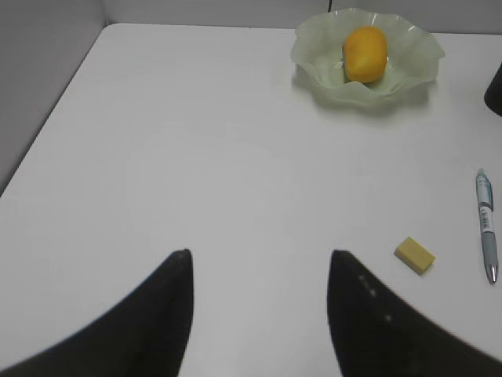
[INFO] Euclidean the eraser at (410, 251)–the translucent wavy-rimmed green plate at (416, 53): 331 mm
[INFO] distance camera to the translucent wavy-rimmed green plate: 575 mm
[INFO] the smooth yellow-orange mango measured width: 60 mm
